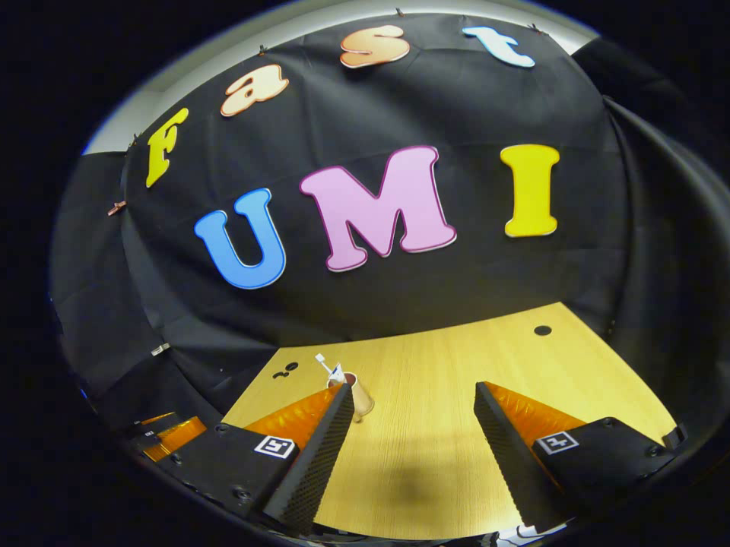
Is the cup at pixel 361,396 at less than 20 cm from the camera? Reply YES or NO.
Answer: NO
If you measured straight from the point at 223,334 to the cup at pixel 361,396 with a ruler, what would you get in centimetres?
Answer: 68.7 cm
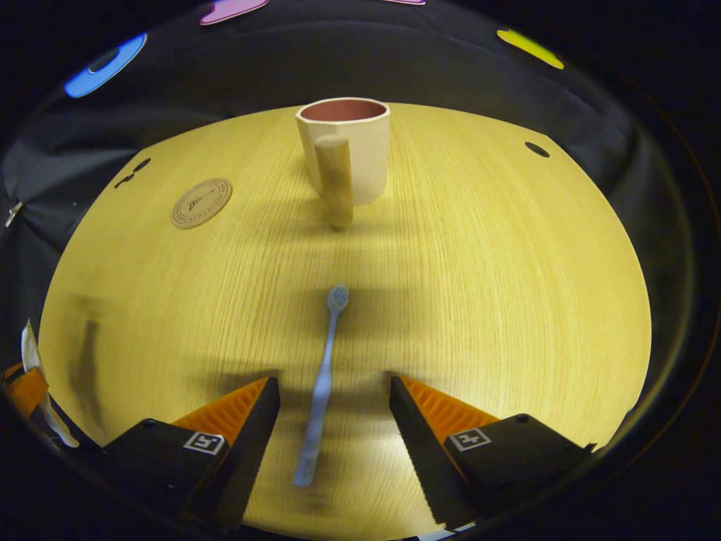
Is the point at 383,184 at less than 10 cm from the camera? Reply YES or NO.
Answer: NO
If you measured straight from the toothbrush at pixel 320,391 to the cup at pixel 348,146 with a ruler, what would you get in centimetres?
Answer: 18.2 cm
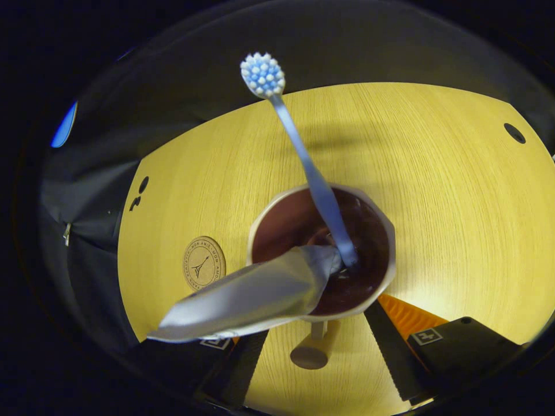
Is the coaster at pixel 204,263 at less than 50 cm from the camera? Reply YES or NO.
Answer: YES
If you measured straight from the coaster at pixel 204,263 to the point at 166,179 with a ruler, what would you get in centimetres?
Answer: 25.0 cm
